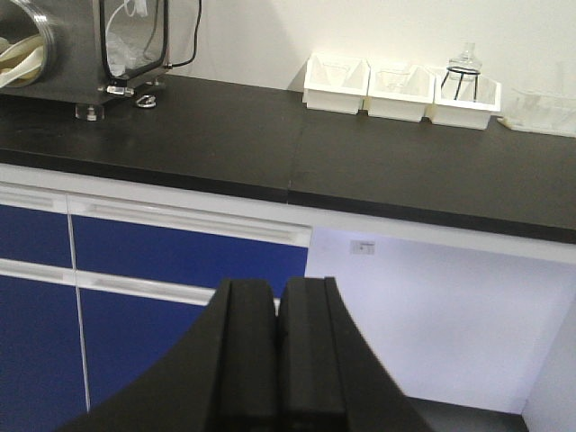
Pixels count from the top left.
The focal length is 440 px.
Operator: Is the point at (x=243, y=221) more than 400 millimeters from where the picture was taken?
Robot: Yes
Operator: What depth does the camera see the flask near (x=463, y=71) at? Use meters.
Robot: 1.084
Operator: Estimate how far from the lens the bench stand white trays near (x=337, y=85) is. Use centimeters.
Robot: 110.4
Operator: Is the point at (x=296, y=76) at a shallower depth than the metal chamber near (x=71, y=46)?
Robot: No
